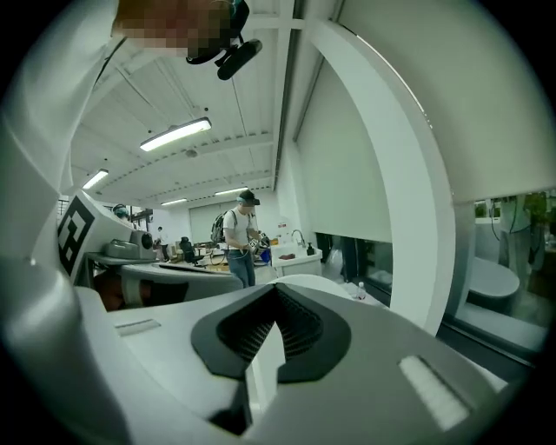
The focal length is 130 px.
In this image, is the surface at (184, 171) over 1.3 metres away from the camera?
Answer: Yes.
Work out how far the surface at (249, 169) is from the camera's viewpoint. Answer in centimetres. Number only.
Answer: 361.7
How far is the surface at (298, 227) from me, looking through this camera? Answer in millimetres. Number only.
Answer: 2112
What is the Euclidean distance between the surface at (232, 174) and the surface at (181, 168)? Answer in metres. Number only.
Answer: 1.463
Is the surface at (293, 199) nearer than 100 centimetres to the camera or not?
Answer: No.
